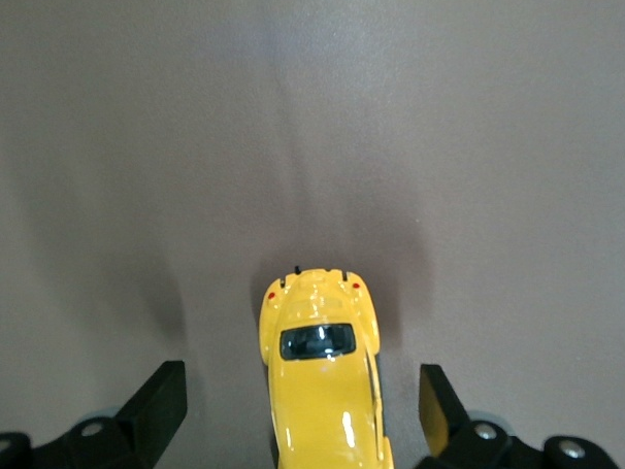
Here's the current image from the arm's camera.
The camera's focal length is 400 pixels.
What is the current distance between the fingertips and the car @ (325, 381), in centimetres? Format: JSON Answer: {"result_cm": 2.7}
